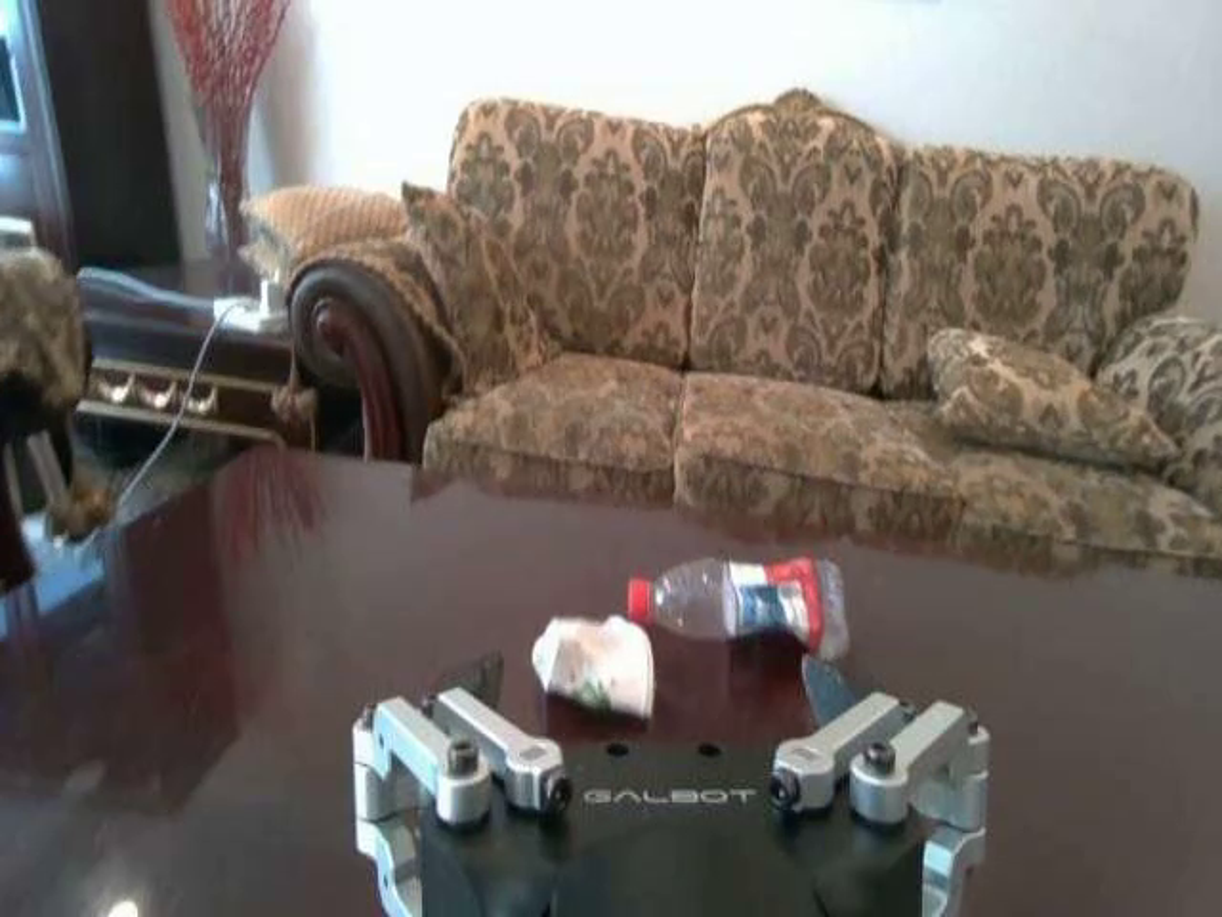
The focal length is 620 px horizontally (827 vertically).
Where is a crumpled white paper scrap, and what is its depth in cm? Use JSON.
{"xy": [594, 665], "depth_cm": 53.6}
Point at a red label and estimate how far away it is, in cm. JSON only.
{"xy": [810, 595], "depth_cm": 63.3}
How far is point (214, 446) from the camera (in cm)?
162.7
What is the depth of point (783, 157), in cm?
179.5
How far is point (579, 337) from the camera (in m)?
1.870
